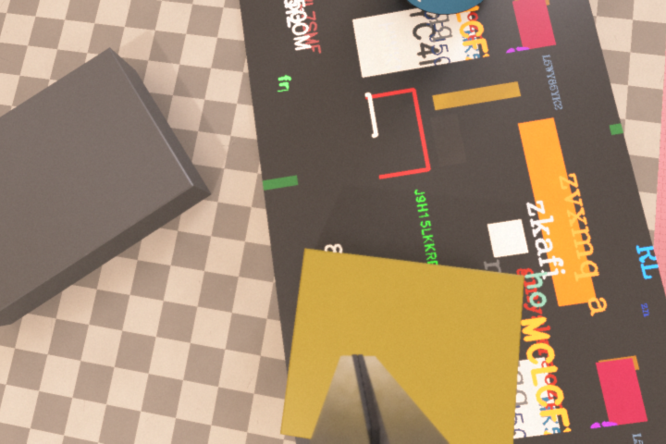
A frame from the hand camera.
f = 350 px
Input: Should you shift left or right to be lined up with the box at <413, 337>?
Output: Easy: right.
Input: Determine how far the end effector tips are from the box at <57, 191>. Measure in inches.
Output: It measures 8.3 in.
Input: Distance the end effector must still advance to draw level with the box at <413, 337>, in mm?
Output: About 54 mm.
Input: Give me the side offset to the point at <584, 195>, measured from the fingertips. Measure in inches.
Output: That's 6.0 in to the right.
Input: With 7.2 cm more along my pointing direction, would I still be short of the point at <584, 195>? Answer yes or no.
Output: Yes.
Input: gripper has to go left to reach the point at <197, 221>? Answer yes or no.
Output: Yes.
